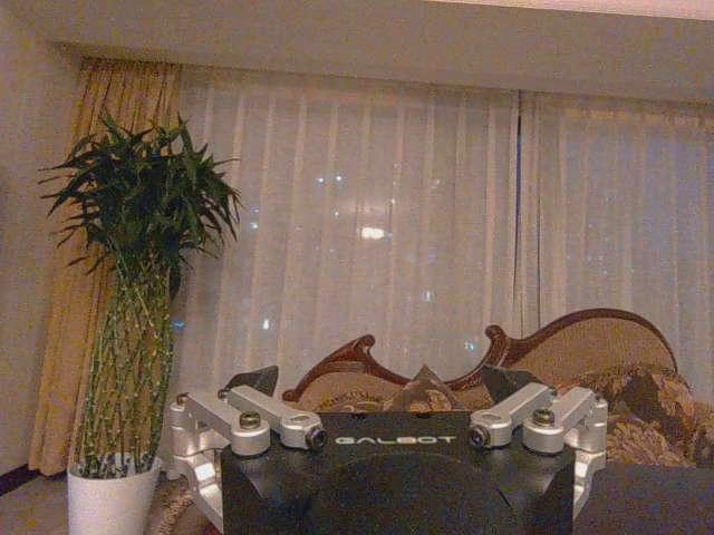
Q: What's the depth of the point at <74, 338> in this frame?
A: Around 2.36 m.
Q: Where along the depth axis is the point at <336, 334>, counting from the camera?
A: Around 2.56 m.
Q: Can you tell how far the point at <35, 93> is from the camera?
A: Around 2.25 m.
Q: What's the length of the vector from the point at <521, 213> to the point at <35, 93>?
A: Around 2.75 m.
